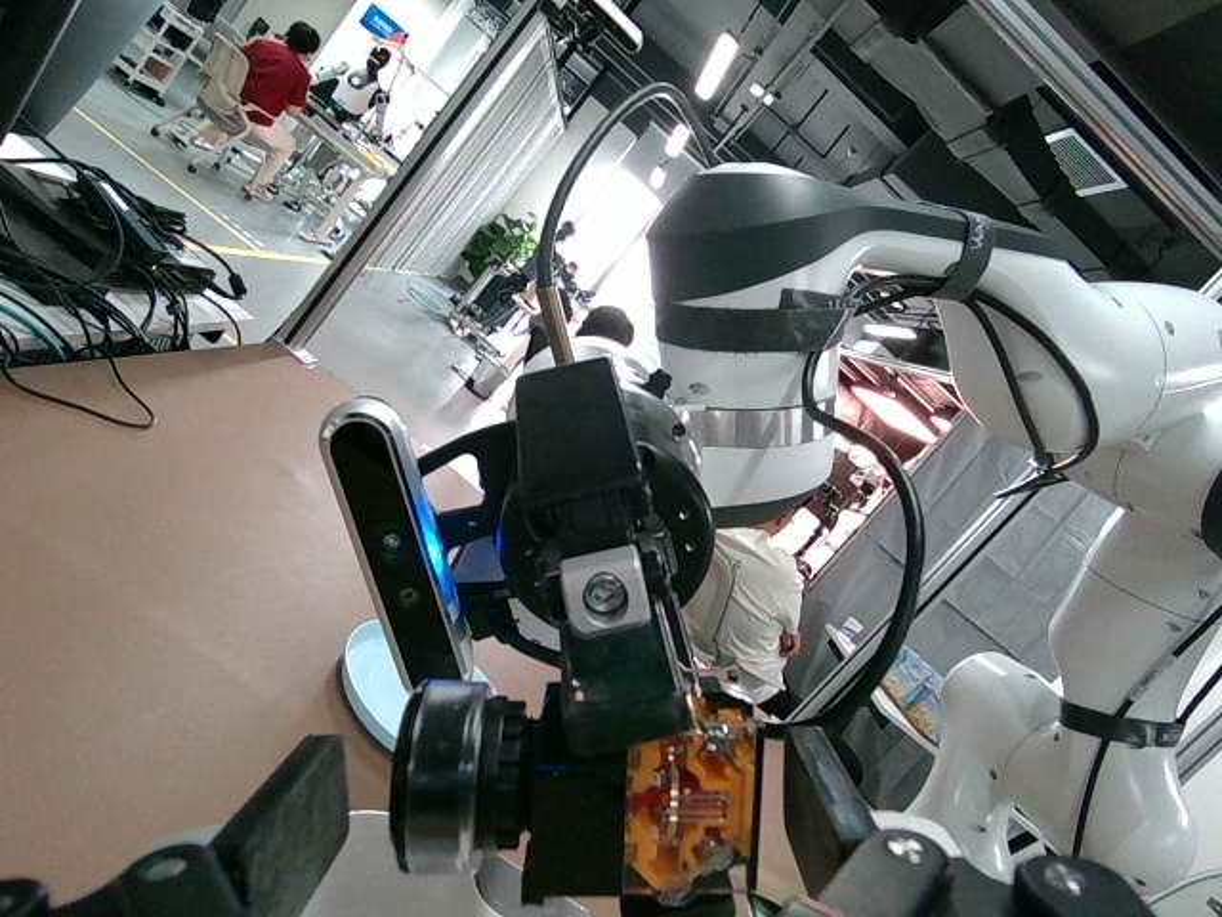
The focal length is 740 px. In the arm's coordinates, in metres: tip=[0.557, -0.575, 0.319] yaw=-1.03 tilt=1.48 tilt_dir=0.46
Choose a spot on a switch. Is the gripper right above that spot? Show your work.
Switch: pixel (688, 803)
Going straight down, the gripper lands at: (570, 746)
Error right in the image ~ 0.029 m
Error up in the image ~ -0.002 m
Image right, in the arm's axes = (cos(yaw), sin(yaw)) = (cos(-1.03), sin(-1.03)) = (0.515, -0.857)
Image up, in the arm's axes = (-sin(yaw), cos(yaw)) = (0.857, 0.515)
Move = error right * image right + error up * image up = 0.029 * (0.515, -0.857) + (-0.002) * (0.857, 0.515) = (0.013, -0.026) m
Goal = tip + move = (0.557, -0.575) + (0.013, -0.026) = (0.570, -0.601) m
Distance to move = sqrt(0.013**2 + (-0.026)**2) = 0.029 m
Lined up (within 0.02 m)? 0.029 >= 0.02, so no
